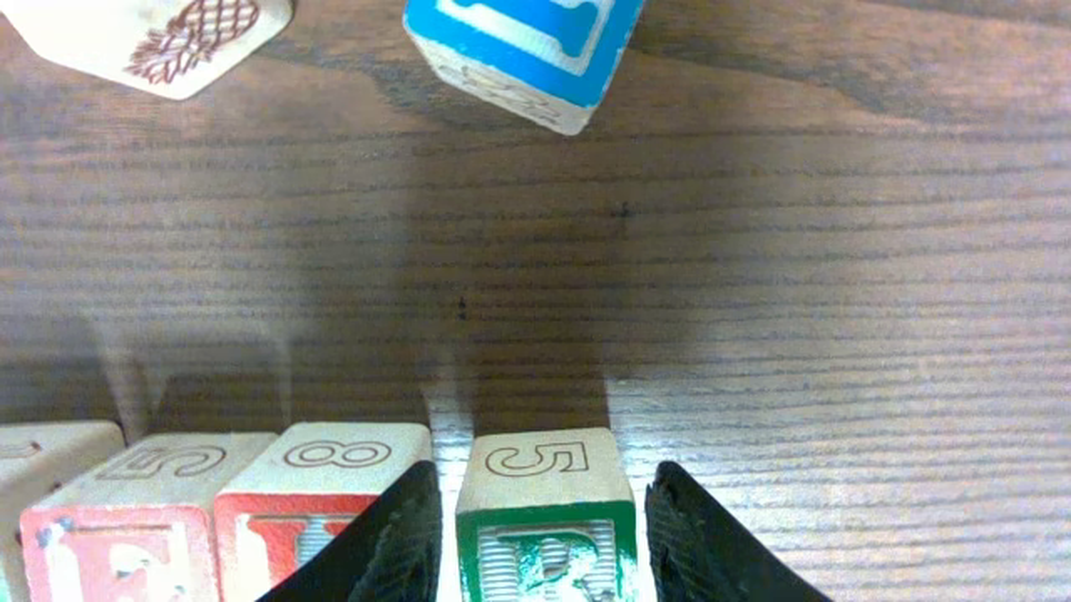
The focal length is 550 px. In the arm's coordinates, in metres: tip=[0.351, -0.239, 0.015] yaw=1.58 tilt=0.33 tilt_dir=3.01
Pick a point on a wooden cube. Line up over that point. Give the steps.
Wooden cube: at (529, 52)
Going straight down, the gripper lands at: (534, 493)
Gap right in the image: about -0.001 m
Gap up in the image: about 0.071 m
Image right, in the arm's axes = (cos(yaw), sin(yaw)) = (cos(1.58), sin(1.58)) = (-0.009, 1.000)
Image up, in the arm's axes = (-sin(yaw), cos(yaw)) = (-1.000, -0.009)
Move = gap right * image right + gap up * image up = -0.001 * (-0.009, 1.000) + 0.071 * (-1.000, -0.009) = (-0.071, -0.002) m
Target = tip + move = (0.351, -0.239) + (-0.071, -0.002) = (0.280, -0.241) m
Distance to move = sqrt((-0.071)^2 + (-0.002)^2) = 0.071 m
Lined up already (within 0.02 m)? 0.071 >= 0.02, so no
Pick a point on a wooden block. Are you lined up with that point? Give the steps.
Wooden block: at (117, 534)
Going straight down, the gripper lands at: (534, 493)
Gap right in the image: about -0.068 m
Gap up in the image: about -0.003 m
Image right, in the arm's axes = (cos(yaw), sin(yaw)) = (cos(1.58), sin(1.58)) = (-0.009, 1.000)
Image up, in the arm's axes = (-sin(yaw), cos(yaw)) = (-1.000, -0.009)
Move = gap right * image right + gap up * image up = -0.068 * (-0.009, 1.000) + (-0.003) * (-1.000, -0.009) = (0.004, -0.068) m
Target = tip + move = (0.351, -0.239) + (0.004, -0.068) = (0.355, -0.307) m
Distance to move = sqrt(0.004^2 + (-0.068)^2) = 0.068 m
Lined up (within 0.02 m)? 0.068 >= 0.02, so no
